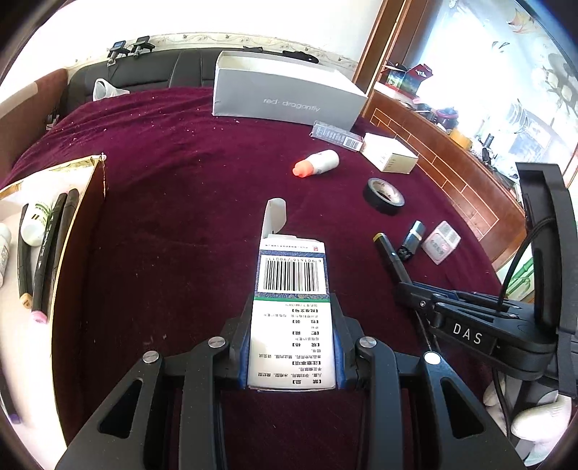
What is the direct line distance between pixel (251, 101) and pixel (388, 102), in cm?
Around 109.0 centimeters, point to point.

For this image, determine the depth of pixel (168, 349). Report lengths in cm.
About 11.2 centimeters from the camera.

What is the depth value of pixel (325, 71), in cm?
Pixel (325, 71) sits about 43.1 centimeters away.

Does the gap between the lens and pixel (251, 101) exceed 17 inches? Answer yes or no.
No.

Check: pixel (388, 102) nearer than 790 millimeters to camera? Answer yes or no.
No.

